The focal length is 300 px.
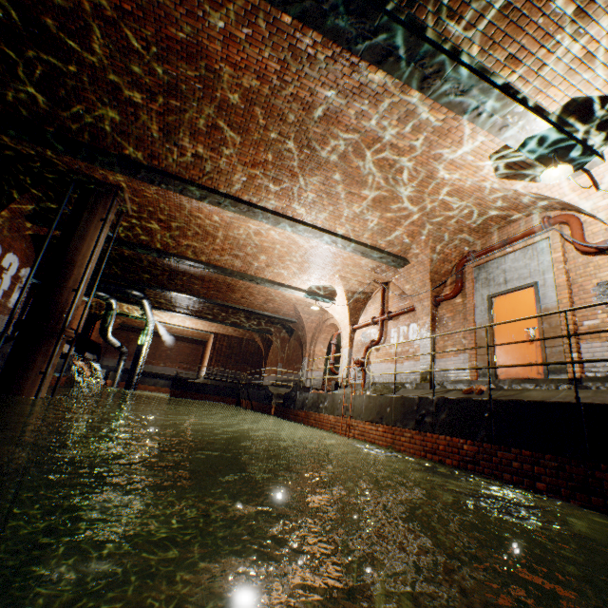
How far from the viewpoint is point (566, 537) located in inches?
149

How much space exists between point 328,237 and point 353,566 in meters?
8.43

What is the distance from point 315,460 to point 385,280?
7247mm

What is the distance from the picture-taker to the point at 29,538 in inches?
339

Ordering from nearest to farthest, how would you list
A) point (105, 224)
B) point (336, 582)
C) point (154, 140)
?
point (154, 140) → point (336, 582) → point (105, 224)

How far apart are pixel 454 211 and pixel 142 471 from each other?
20283 mm

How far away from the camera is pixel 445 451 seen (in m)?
5.68

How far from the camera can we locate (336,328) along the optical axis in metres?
17.7

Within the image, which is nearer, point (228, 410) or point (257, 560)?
point (257, 560)

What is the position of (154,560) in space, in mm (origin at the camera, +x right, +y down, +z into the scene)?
(-4353, 7476, 8844)

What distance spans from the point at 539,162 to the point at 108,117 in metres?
8.58

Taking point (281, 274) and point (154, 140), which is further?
point (281, 274)

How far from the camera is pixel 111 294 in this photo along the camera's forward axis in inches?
714

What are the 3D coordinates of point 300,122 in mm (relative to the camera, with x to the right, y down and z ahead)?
(-66, -3605, 6023)

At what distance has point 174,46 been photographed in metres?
4.98

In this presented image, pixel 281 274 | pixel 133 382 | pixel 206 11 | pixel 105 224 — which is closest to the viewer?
pixel 206 11

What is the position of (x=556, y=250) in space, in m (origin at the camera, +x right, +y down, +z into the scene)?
(5.57, -1.19, 6.72)

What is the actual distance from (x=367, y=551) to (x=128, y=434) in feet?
88.8

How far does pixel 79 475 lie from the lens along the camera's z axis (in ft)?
47.1

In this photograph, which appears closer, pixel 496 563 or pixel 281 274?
pixel 496 563

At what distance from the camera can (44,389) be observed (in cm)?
748

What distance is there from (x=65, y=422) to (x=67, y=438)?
2062mm

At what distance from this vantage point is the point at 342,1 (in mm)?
3789
